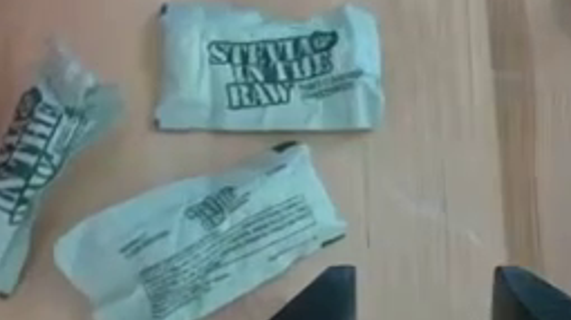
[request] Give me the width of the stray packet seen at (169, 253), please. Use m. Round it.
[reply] 0.03 meters
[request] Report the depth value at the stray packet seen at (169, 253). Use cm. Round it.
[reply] 15 centimeters
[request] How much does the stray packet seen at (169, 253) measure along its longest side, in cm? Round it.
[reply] 5 centimeters
